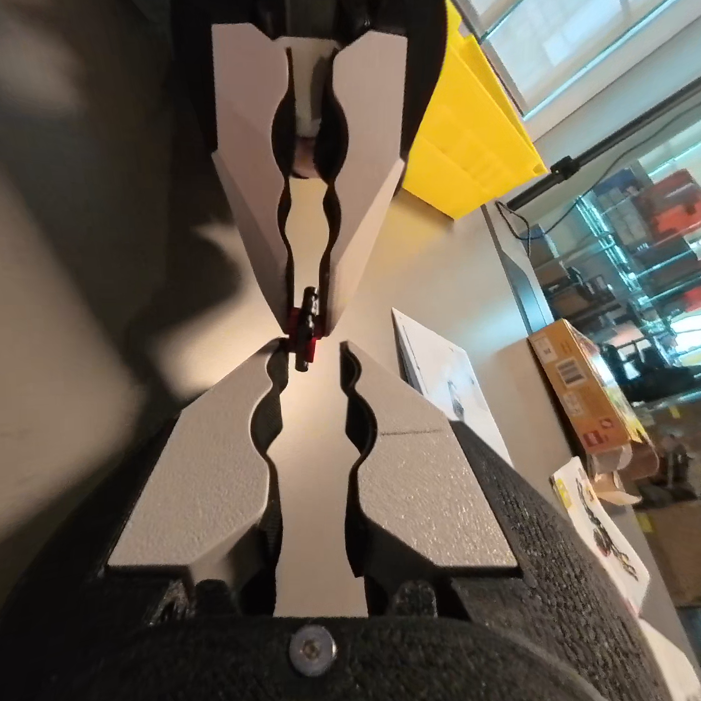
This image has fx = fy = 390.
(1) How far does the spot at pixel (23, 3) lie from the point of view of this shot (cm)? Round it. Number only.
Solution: 17
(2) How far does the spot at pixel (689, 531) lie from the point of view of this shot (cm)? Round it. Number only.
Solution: 221
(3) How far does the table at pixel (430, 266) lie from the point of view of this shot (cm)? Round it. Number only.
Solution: 38
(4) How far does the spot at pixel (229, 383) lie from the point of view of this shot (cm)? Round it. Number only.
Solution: 11
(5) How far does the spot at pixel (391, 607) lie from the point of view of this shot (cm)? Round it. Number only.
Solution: 6
